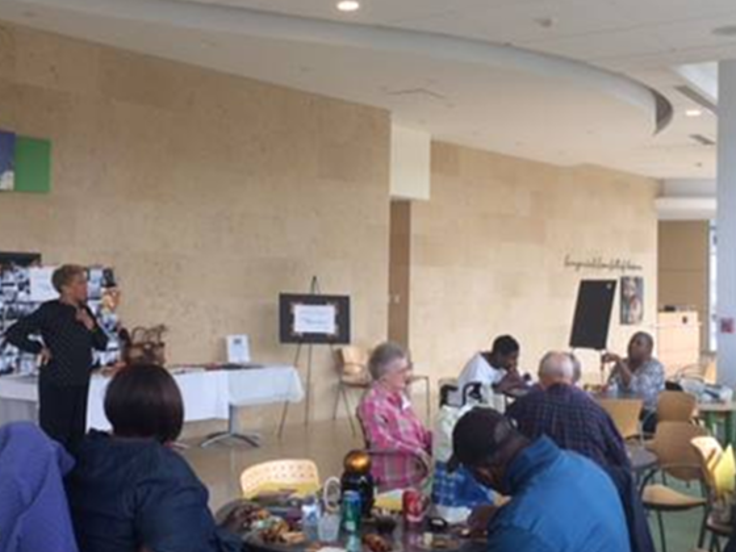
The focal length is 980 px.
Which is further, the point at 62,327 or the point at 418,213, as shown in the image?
the point at 418,213

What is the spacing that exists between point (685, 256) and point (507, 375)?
61.0 feet

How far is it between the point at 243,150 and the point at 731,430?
17.3 feet

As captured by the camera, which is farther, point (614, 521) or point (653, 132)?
point (653, 132)

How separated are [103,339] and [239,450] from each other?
2307 mm

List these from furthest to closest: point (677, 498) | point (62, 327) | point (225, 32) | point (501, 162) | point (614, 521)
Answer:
point (501, 162), point (225, 32), point (62, 327), point (677, 498), point (614, 521)

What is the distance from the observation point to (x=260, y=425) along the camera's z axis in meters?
10.2

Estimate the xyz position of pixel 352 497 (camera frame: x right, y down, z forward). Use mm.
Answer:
(-48, 705, 3095)

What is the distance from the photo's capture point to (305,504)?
3219 mm

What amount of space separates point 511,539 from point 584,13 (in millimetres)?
6165

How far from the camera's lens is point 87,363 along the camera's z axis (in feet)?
22.3

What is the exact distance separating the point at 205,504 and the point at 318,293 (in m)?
8.14

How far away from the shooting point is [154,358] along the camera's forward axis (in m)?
8.07

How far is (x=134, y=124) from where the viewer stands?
8.98 metres

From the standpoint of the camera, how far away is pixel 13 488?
229 cm

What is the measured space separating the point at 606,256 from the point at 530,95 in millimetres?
8322

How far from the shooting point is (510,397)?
6.64m

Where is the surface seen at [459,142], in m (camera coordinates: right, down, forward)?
(1.33, -1.95, 14.43)

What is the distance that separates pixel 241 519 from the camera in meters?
3.13

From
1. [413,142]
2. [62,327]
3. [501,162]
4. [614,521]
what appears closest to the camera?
[614,521]

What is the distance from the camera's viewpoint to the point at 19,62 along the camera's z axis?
316 inches

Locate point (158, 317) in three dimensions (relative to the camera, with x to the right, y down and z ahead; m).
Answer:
(-1.99, 0.39, 9.16)

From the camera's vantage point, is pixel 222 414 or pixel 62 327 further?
pixel 222 414
